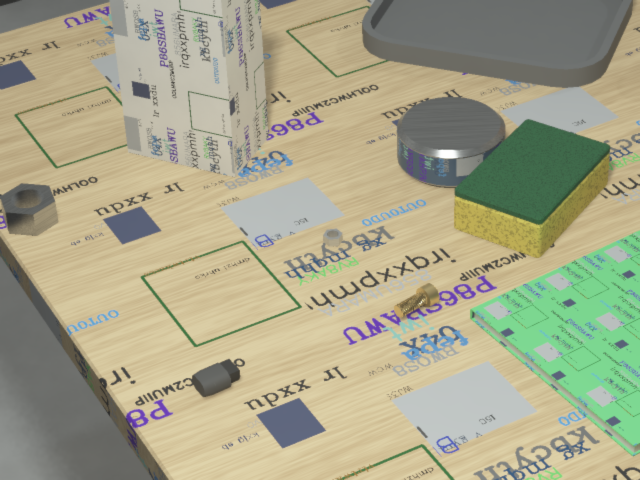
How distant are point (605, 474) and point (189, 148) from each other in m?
0.455

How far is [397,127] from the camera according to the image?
1.381m

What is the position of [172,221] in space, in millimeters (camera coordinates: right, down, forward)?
(-113, -14, 1346)

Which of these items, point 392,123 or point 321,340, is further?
point 392,123

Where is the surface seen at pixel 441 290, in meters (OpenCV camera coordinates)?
(0.087, 0.036, 1.267)

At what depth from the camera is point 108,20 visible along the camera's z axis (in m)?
1.596

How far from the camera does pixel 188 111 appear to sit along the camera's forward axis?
4.493 feet

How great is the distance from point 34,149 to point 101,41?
0.174 meters

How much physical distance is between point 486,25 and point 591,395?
497 mm

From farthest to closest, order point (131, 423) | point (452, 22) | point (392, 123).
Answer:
1. point (452, 22)
2. point (392, 123)
3. point (131, 423)

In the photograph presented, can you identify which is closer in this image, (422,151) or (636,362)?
(636,362)

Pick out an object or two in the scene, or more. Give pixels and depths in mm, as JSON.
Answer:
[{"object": "nut", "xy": [29, 209], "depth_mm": 1330}, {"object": "sponge", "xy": [531, 187], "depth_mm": 1300}]

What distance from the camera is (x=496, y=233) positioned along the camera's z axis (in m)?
1.300

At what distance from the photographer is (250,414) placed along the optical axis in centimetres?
116.9

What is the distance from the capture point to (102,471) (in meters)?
2.219

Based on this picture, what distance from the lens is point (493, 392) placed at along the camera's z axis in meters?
1.178

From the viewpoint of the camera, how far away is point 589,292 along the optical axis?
4.079 ft

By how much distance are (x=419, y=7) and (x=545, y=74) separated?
0.167 m
